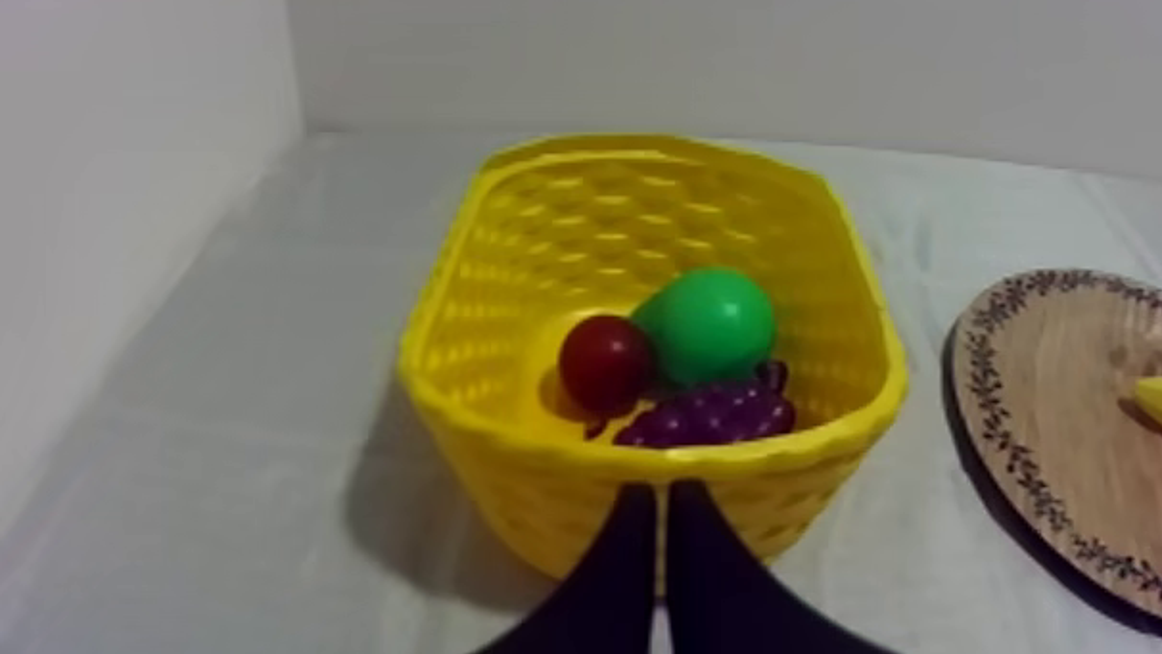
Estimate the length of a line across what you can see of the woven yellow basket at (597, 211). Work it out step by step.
Actual span ~ 18.3 cm
Edges: (399, 370), (892, 329)
Span in pixels = sqrt((892 - 399)**2 + (370 - 329)**2) = 495 px
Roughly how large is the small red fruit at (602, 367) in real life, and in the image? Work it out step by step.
Actual span ~ 4.6 cm
Edges: (572, 398), (640, 330)
Span in pixels = sqrt((640 - 572)**2 + (398 - 330)**2) = 96 px
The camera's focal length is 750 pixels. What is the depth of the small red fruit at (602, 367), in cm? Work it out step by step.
Distance from the camera = focal length * actual span / span in pixels = 750 * 4.6 / 96 = 35.9 cm
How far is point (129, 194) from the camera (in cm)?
41.5
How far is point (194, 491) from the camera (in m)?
0.33
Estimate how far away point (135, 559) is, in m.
0.29
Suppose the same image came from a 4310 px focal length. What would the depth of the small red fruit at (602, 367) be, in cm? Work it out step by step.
Distance from the camera = focal length * actual span / span in pixels = 4310 * 4.6 / 96 = 206.5 cm
